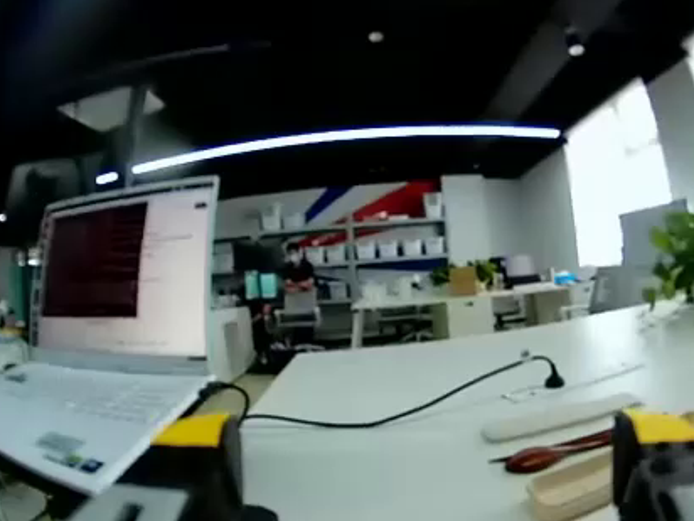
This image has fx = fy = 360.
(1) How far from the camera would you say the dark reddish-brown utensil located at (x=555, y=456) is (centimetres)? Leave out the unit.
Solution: 28.0
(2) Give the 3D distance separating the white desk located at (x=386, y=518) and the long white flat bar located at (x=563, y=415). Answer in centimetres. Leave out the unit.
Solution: 29.1
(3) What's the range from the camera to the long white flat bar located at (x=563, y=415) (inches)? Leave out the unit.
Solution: 14.9
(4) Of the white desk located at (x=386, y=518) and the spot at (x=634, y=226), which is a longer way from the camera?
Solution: spot at (x=634, y=226)
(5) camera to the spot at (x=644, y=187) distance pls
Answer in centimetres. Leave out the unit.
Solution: 239.4
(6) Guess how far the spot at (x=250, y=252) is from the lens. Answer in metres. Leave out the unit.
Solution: 3.947
